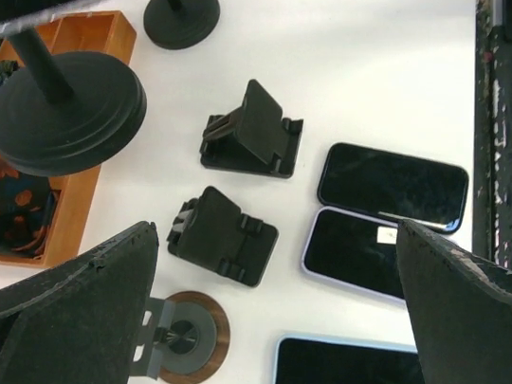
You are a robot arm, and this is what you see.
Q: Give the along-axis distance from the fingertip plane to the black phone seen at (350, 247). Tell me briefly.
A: 13.2 cm.
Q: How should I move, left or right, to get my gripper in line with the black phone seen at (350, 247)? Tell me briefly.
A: I'd say right.
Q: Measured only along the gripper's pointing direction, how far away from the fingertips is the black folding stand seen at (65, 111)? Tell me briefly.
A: Still 14.1 cm.
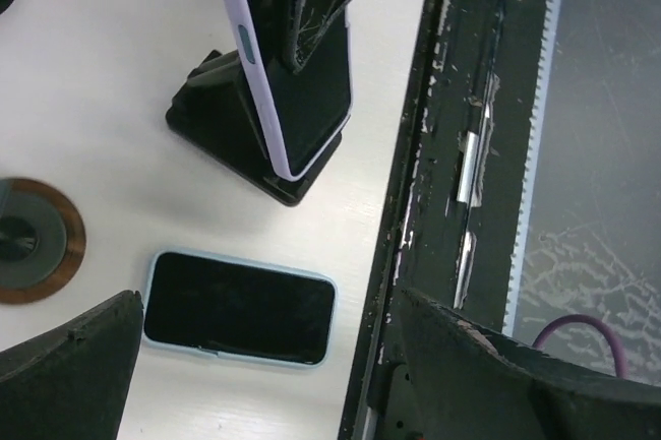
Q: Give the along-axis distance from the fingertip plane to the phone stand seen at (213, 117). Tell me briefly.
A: 18.9 cm.
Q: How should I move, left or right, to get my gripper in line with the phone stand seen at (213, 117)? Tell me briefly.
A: I'd say left.
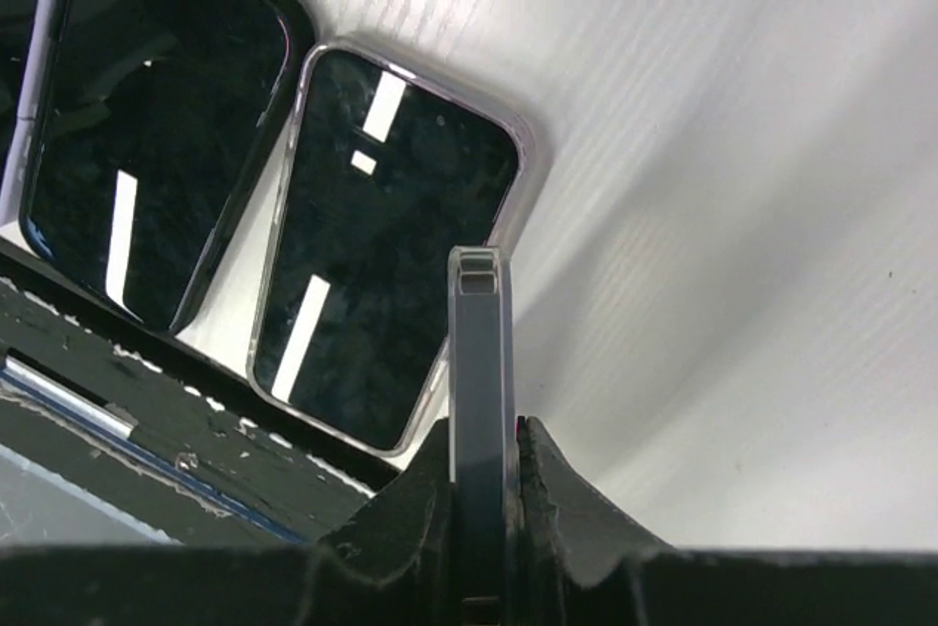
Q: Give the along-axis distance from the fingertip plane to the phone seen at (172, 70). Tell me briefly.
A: 11.9 cm.
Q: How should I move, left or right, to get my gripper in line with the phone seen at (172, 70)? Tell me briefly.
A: I'd say left.
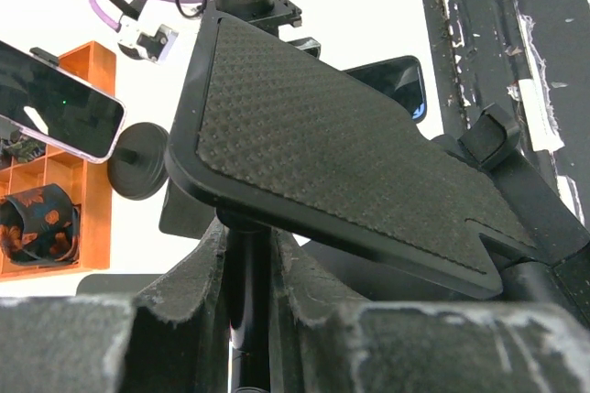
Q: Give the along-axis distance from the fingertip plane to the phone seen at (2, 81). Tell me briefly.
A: 21.4 cm.
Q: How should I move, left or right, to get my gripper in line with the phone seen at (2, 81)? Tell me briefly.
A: I'd say left.
